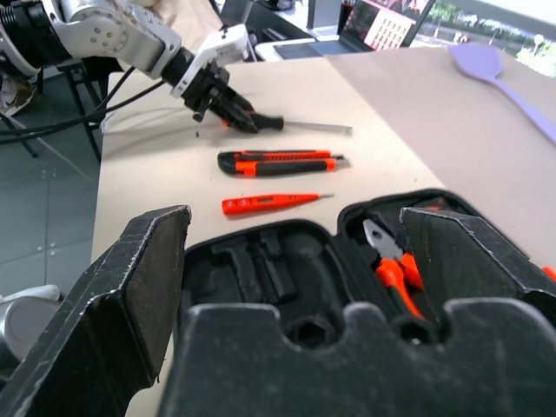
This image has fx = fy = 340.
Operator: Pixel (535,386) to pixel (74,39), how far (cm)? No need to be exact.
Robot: 41
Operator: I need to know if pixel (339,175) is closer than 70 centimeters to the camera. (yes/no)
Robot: yes
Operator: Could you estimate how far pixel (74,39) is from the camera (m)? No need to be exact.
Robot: 0.33
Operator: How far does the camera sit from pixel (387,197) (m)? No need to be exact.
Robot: 0.33
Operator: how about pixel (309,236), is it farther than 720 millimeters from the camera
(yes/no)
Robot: no
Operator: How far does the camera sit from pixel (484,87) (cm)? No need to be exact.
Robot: 56
